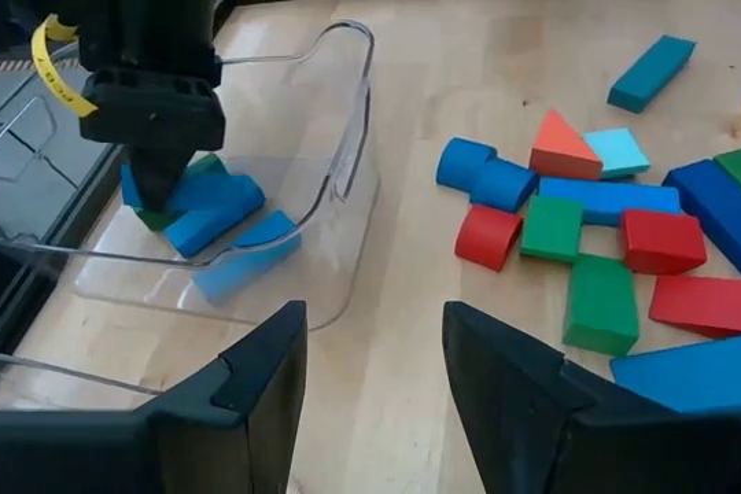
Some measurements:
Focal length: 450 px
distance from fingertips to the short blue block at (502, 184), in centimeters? 20.1 centimeters
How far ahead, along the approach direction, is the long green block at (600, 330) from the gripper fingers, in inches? 3.6 inches
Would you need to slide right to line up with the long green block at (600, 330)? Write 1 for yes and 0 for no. 1
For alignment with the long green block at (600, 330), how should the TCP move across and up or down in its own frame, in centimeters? right: 11.8 centimeters, then down: 5.3 centimeters
